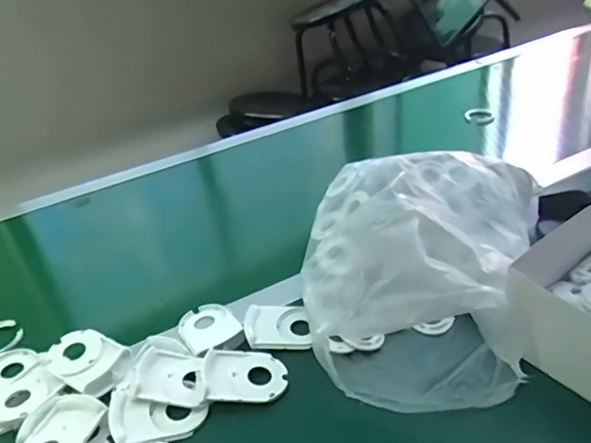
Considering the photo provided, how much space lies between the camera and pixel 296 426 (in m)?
0.463

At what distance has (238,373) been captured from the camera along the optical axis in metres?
0.500

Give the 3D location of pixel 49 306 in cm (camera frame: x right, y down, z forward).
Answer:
(-101.2, 35.0, 215.3)

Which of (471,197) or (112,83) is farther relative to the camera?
(112,83)

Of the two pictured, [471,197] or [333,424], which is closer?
[333,424]

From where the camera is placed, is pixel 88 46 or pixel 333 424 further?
pixel 88 46

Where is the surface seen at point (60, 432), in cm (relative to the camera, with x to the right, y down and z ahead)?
(-20.6, 18.6, 45.9)

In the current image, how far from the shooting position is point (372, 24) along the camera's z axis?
75.91 inches

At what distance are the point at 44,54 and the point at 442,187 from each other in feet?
6.432

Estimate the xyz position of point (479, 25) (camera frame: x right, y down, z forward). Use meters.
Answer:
(0.668, -0.712, 1.895)

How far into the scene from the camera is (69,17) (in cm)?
201.4

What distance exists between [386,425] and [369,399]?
26mm

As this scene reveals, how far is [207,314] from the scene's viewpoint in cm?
59.7

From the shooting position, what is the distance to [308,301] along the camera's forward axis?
0.528 m

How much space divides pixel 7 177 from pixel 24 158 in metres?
0.098

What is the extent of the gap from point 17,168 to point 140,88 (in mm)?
597

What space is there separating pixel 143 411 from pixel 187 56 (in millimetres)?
1941

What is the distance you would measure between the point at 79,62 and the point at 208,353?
1.937m

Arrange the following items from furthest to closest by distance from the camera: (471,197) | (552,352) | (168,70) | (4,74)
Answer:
(168,70)
(4,74)
(471,197)
(552,352)

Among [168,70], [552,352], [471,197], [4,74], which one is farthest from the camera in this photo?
[168,70]

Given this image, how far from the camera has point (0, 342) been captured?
607mm

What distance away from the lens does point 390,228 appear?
49.0 centimetres

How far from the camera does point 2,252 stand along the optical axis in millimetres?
2015
